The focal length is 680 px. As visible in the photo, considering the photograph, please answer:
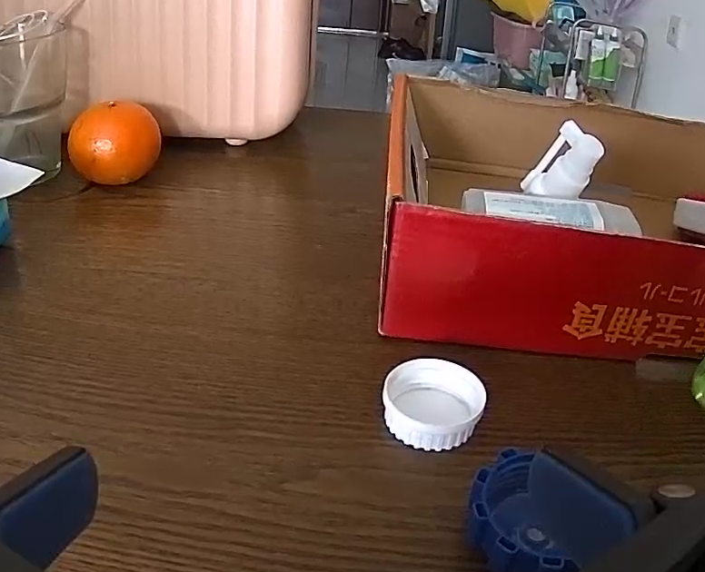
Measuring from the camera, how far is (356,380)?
11.59 inches

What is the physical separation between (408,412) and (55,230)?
0.250m

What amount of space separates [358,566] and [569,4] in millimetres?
2345

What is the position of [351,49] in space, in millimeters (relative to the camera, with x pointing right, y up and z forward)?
(2, 1498, 4138)

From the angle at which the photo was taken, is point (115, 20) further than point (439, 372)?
Yes

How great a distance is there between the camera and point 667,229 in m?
0.456

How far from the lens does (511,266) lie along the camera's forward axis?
0.291m

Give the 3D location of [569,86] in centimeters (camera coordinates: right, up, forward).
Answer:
(68.1, 61.9, 198.8)

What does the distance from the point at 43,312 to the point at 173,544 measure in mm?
158

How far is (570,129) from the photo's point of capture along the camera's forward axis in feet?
1.022

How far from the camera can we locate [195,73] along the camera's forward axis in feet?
1.541

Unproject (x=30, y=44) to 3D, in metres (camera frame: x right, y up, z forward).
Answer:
(-0.221, 0.168, 0.412)

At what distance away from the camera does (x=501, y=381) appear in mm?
301

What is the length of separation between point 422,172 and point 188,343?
212 mm

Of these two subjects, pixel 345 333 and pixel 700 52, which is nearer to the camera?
pixel 345 333

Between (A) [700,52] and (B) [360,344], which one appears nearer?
(B) [360,344]

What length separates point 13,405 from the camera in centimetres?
25.8

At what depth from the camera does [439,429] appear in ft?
0.827

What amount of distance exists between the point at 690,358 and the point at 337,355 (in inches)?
6.98

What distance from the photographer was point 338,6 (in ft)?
14.720

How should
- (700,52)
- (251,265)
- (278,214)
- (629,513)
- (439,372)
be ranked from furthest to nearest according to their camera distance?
(700,52)
(278,214)
(251,265)
(439,372)
(629,513)

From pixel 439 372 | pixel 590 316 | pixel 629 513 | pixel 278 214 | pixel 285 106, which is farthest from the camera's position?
pixel 285 106

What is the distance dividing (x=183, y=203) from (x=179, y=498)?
0.238 m
